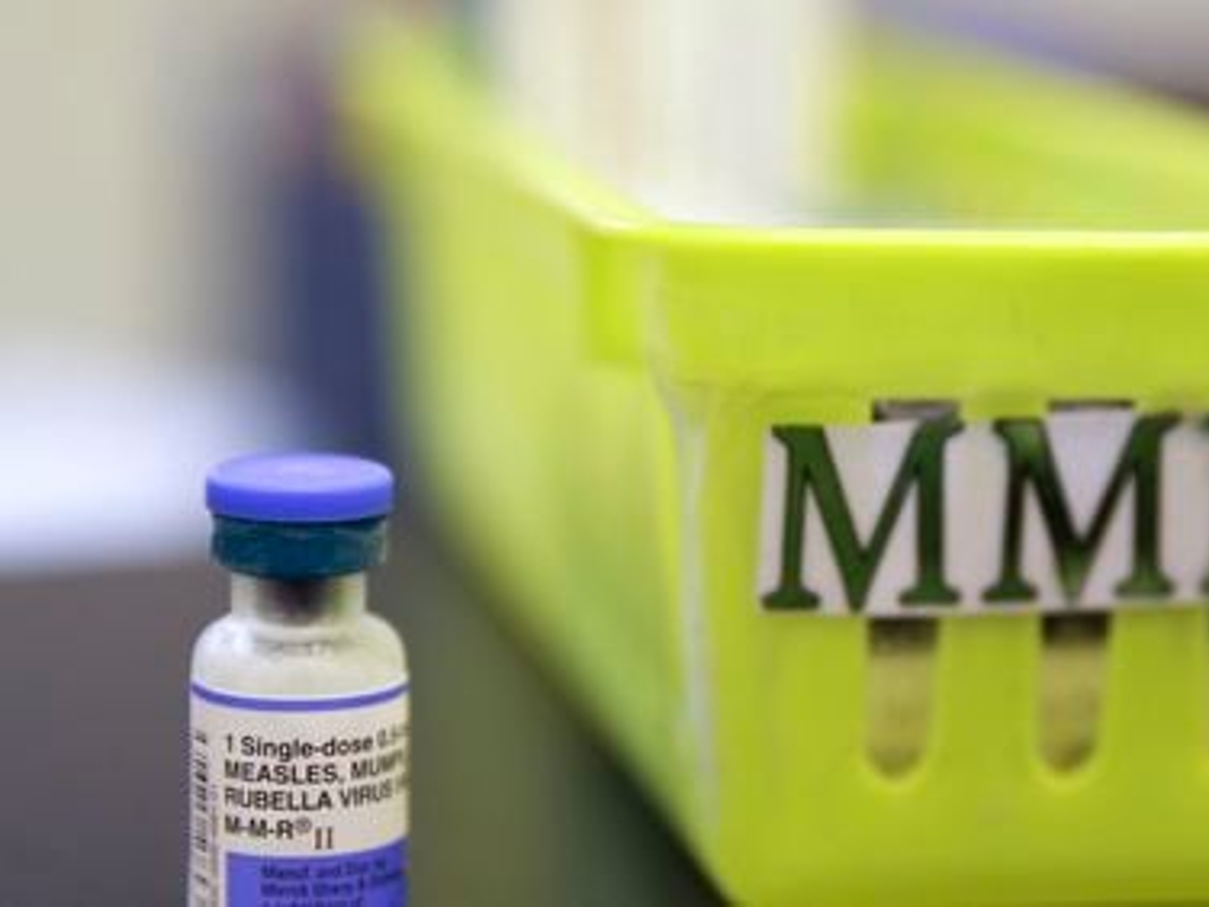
Which one is deeper in the image, pixel (133,705) or pixel (860,477)?
=> pixel (133,705)
Tell me how far into the scene the vial shoulder at (297,657) sits, measured from the camera. (Unit: metres) Number only.
=> 0.316
What's the camera's distance to the blue vial cap at (300,513) in metres? Number only.
=> 0.312
depth from camera for pixel (1053,686)
(Unit: metres) Number only.
=> 0.339
